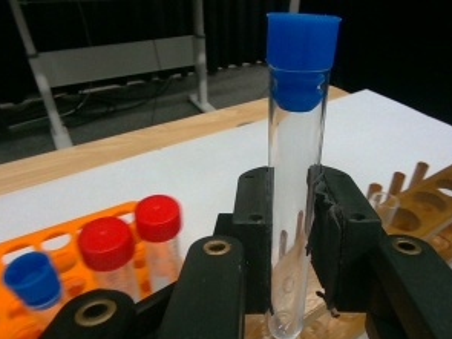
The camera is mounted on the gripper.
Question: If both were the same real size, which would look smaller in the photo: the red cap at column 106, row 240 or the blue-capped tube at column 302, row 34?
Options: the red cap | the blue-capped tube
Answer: the red cap

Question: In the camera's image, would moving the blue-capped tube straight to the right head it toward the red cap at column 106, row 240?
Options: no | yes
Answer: no

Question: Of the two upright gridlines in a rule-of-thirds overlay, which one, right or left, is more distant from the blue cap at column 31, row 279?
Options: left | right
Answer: right

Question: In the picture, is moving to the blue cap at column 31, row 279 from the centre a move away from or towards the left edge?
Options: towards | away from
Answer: towards

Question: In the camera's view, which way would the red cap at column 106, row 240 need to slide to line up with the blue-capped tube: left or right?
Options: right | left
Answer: right

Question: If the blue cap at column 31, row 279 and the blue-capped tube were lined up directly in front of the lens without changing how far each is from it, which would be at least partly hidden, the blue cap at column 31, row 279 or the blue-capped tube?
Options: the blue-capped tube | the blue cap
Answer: the blue cap

